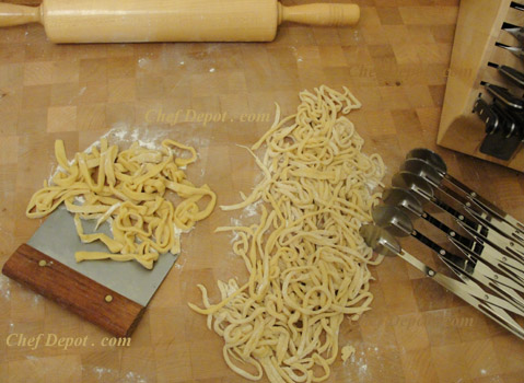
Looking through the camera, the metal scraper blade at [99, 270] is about 83.7 centimeters away.
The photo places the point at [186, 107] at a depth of 96.6 centimeters.
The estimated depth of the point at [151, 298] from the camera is 83.6 centimeters.
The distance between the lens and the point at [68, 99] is 95.8 centimeters.
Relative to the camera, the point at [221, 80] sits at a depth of 99.5 centimeters.
